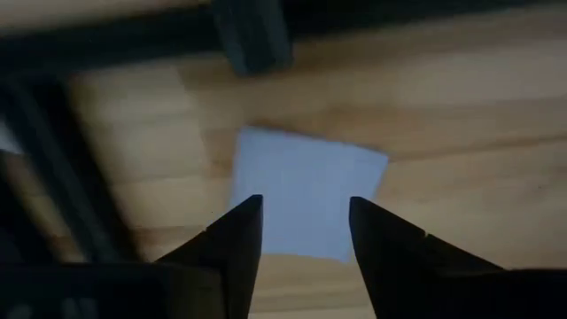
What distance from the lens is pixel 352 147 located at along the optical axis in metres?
0.14

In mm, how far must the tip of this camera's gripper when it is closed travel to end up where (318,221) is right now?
52

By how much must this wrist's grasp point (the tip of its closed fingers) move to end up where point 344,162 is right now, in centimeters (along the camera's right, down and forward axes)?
(1.9, -1.9, 3.1)

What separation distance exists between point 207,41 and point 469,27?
0.331 ft

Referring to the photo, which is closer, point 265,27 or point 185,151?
point 265,27

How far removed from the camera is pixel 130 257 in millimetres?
163

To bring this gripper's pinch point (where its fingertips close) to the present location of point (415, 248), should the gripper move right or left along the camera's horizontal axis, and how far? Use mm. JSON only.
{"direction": "right", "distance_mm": 20}

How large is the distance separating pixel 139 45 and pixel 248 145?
0.197 feet

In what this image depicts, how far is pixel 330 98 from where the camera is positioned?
12.6cm

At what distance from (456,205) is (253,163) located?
0.361ft

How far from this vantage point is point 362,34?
4.47 inches

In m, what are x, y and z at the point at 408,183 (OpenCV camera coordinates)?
(0.063, 0.011, 0.146)

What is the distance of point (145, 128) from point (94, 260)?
81 mm

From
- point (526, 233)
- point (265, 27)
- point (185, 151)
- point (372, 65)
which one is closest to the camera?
point (265, 27)

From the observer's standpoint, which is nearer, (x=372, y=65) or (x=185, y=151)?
(x=372, y=65)

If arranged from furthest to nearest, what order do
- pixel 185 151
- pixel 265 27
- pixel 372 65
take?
pixel 185 151, pixel 372 65, pixel 265 27

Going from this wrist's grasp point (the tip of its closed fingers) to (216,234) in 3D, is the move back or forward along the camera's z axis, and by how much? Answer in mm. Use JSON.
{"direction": "back", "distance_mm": 37}

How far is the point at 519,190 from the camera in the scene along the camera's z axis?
146 mm

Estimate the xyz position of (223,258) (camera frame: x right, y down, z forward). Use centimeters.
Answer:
(-1.3, 2.0, 6.1)

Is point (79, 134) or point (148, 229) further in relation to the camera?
point (148, 229)

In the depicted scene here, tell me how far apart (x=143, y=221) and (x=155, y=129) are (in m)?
0.06

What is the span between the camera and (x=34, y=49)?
107 millimetres

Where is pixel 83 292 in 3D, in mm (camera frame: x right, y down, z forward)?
(-24, 15, 34)

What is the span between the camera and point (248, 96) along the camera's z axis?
126 millimetres

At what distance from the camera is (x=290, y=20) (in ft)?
0.34

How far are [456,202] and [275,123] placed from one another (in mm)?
105

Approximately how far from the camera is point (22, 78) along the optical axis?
111 millimetres
